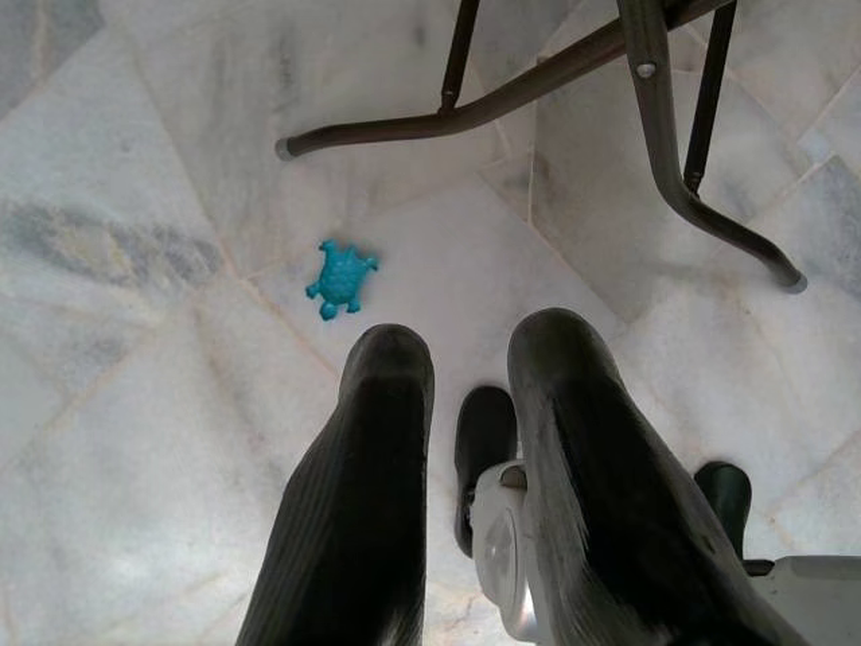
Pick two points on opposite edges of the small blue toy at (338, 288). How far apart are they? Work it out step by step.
Physical size: about 9.0 cm
Edge pixels: (329, 319), (352, 245)
Size in pixels = sqrt((352 - 329)^2 + (319 - 245)^2) = 77 px
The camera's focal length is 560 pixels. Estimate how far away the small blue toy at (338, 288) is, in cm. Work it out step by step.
Depth = focal length * physical size / size in pixels = 560 * 9.0 / 77 = 65.5 cm
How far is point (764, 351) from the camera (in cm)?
65.1
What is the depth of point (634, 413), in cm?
7.7
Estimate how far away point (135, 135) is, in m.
0.667
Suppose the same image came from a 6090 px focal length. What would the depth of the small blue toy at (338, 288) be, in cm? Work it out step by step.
Depth = focal length * physical size / size in pixels = 6090 * 9.0 / 77 = 711.8 cm
